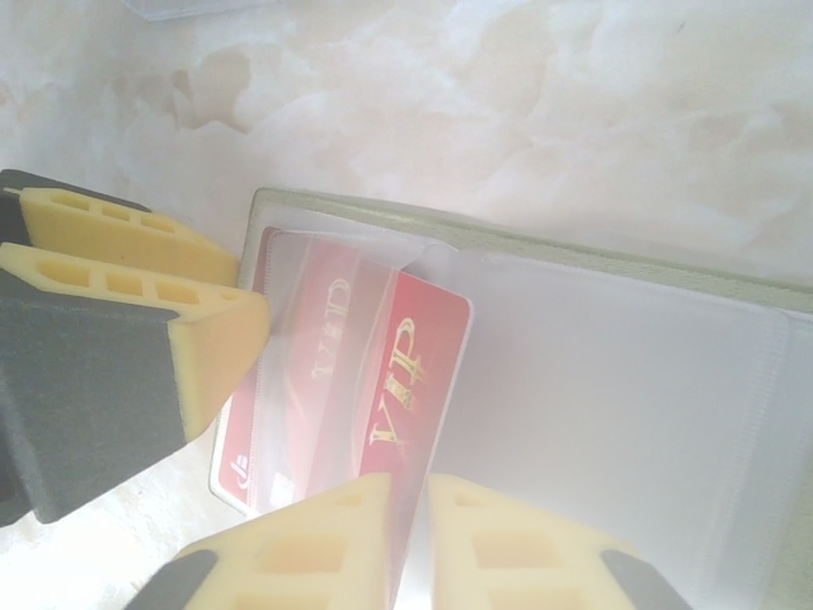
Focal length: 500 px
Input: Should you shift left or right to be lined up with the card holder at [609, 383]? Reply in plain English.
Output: Right, judging by the image.
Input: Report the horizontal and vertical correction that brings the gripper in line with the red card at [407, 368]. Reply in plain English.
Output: Adjust 0.0 centimeters to the left and 1.8 centimeters up.
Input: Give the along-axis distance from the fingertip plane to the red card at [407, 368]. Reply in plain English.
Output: 1.7 centimeters ahead.
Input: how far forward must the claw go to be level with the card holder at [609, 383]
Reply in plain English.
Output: It's 2.4 centimeters.
